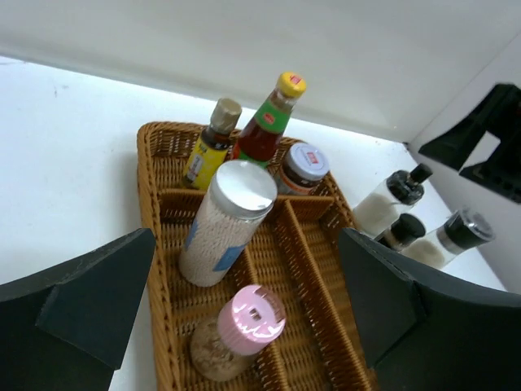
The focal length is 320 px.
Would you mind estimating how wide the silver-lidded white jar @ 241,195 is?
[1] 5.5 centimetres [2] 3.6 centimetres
[1]
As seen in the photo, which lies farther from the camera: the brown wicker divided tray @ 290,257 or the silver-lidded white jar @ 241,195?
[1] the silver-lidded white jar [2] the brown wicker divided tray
[2]
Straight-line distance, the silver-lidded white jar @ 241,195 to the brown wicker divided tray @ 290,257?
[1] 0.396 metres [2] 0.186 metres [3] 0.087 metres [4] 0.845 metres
[2]
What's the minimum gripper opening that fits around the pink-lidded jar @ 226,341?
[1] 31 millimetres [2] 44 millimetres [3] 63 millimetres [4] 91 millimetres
[2]
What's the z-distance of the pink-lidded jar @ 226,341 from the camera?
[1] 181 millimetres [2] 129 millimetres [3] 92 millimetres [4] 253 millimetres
[4]
